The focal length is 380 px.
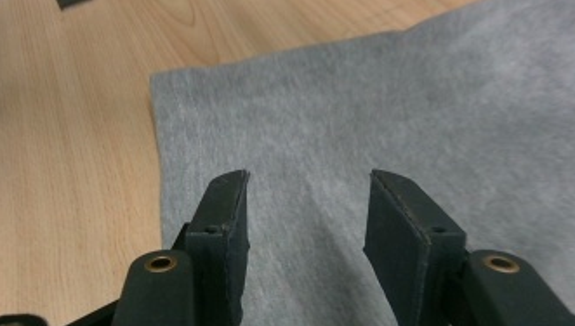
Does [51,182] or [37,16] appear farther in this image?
[37,16]

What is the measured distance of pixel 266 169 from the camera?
0.16 metres

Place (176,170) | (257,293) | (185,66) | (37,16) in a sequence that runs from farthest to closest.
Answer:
(37,16) → (185,66) → (176,170) → (257,293)

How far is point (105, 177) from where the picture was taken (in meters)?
0.16

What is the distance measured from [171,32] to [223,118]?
7.7 centimetres

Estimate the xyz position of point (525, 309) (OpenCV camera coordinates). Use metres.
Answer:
(0.035, 0.021, 0.055)

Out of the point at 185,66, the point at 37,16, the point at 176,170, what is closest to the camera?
the point at 176,170

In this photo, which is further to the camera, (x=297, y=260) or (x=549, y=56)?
(x=549, y=56)

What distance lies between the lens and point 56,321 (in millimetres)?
128

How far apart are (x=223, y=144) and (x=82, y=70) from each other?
0.10 meters

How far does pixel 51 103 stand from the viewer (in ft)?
0.62

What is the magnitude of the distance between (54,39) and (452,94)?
0.22 metres

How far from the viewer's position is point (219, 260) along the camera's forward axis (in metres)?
0.07

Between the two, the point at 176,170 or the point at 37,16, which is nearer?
the point at 176,170

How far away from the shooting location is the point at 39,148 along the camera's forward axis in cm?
17.3

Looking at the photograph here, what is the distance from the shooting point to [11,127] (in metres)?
0.18

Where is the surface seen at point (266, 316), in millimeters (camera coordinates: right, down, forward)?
(-7, 52, 125)

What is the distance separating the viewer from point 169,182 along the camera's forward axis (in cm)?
15.7

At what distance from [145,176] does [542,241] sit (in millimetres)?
149

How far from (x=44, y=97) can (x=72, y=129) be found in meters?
0.03

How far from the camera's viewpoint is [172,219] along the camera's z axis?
0.15 m

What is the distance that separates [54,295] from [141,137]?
0.07 meters

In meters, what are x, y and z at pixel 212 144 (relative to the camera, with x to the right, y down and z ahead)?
(-0.033, -0.008, 0.167)
